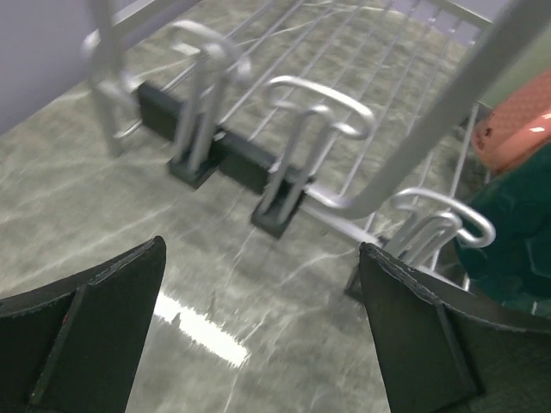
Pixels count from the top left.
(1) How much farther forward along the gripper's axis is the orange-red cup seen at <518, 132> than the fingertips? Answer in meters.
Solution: 0.099 meters along the approach axis.
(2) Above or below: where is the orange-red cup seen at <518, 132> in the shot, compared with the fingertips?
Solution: In the shot, the orange-red cup seen at <518, 132> is above the fingertips.
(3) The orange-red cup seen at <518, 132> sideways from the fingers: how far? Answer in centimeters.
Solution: Approximately 16.6 centimeters to the right.
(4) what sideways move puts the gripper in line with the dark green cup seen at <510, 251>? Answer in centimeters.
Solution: Should be 14.2 centimeters to the right.
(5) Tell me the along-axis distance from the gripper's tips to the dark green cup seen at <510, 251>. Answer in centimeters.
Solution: Looks like 2.4 centimeters.
